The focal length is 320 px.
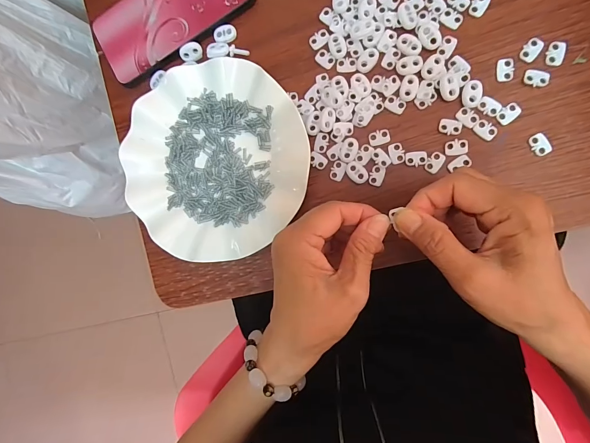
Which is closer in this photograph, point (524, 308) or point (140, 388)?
point (524, 308)

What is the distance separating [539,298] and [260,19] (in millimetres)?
326

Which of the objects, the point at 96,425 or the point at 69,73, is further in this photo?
the point at 96,425

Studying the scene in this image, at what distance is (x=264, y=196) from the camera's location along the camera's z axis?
1.007ft

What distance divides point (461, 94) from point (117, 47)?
1.106ft

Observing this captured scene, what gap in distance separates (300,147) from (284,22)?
5.01 inches

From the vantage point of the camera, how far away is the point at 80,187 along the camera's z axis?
0.651 m

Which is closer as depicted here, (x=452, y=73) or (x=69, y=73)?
(x=452, y=73)

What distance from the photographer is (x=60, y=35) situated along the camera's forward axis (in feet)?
1.708

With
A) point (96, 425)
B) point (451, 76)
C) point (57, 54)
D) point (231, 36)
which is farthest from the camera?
point (96, 425)

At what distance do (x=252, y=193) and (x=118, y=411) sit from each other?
1810 mm

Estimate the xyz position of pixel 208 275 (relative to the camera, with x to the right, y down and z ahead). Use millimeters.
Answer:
(-92, 57, 334)

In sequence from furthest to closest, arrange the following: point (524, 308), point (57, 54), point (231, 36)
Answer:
point (57, 54)
point (231, 36)
point (524, 308)

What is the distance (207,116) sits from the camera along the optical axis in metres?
0.313

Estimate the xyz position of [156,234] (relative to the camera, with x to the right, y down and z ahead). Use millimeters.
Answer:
(-139, 13, 315)

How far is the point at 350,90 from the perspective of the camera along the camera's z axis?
29.2 centimetres

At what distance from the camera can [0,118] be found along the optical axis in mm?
461

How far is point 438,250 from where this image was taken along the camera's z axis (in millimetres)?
199

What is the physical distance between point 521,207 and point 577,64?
0.183 m

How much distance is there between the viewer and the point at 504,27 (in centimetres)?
27.1

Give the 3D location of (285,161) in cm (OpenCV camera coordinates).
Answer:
(-0.9, -5.7, 30.0)

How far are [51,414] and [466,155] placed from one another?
74.81 inches

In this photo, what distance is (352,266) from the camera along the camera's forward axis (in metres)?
0.214
